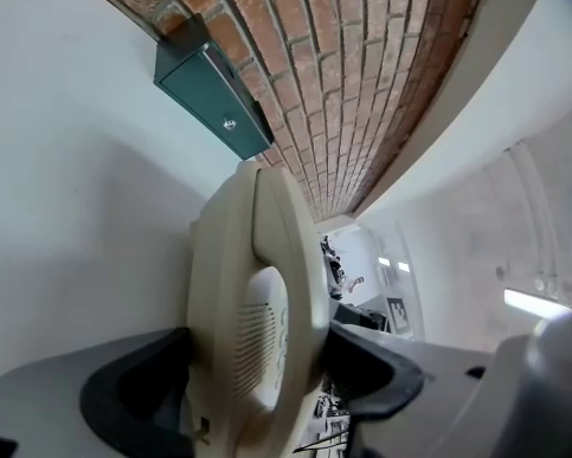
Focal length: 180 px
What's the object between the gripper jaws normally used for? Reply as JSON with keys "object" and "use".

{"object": "telephone", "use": "making and receiving voice calls"}

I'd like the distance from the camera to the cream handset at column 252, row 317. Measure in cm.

9.1

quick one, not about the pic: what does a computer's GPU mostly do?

A GPU runs many calculations in parallel, mainly for rendering graphics and for workloads like machine learning.

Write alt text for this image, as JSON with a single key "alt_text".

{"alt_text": "Wide-angle wrist camera view of a gripper around a corded-style phone, with a small metal box and a brick wall behind it."}

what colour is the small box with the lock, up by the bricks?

The box is dark green.

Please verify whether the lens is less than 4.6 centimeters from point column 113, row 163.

No

